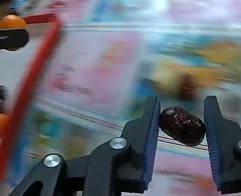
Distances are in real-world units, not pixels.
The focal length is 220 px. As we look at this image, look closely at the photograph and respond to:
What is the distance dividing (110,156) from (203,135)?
5.7cm

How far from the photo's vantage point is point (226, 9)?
0.248 m

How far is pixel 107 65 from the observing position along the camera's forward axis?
0.952 ft

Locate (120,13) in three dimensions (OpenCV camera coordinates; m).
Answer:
(-0.003, -0.134, 0.336)

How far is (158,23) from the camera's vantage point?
28.8 cm

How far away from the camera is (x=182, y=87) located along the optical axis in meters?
0.223

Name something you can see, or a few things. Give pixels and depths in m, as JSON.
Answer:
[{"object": "orange", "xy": [11, 23], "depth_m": 0.203}, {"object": "dark red date", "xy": [182, 125], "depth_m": 0.114}]

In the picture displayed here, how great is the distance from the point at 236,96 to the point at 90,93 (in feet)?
0.571

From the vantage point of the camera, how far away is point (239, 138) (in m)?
0.081

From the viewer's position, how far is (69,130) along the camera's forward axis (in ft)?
0.874

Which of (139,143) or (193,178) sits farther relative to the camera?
(193,178)

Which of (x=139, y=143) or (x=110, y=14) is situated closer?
(x=139, y=143)

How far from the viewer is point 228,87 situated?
0.663 feet

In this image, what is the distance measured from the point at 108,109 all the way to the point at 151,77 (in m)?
0.063

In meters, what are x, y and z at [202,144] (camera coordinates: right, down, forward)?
(0.072, 0.045, 0.190)

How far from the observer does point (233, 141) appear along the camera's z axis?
0.079 meters

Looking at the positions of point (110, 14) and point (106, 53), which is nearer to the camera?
point (106, 53)

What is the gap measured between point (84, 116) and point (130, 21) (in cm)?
15.7
